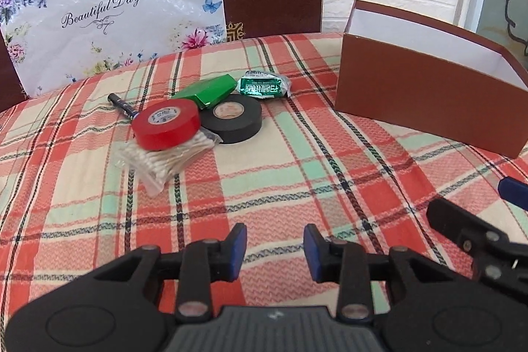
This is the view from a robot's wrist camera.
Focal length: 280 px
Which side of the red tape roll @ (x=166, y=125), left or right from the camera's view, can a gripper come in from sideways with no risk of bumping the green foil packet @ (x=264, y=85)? left
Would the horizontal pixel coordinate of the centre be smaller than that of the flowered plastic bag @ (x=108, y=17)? no
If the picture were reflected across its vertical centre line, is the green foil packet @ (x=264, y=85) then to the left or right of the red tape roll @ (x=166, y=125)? left
